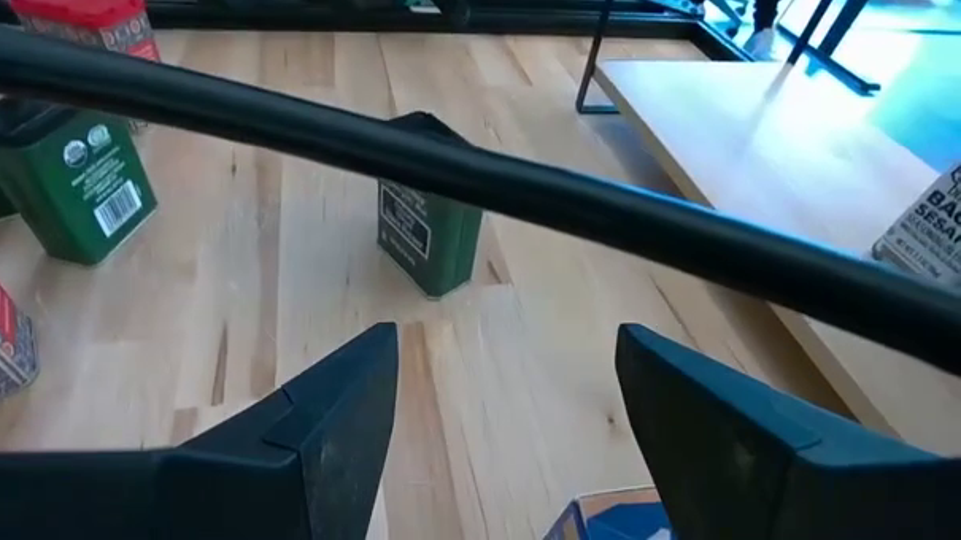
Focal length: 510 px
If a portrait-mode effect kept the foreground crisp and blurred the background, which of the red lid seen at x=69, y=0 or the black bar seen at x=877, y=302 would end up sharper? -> The black bar
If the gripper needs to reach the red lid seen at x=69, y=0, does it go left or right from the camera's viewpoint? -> Left
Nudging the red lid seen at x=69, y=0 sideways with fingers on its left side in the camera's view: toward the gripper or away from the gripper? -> Toward the gripper
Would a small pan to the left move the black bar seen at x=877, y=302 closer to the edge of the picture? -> Yes
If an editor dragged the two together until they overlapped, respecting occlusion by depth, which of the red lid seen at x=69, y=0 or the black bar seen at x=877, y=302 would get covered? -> The red lid
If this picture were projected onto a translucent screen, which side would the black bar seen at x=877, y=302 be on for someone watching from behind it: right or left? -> Left
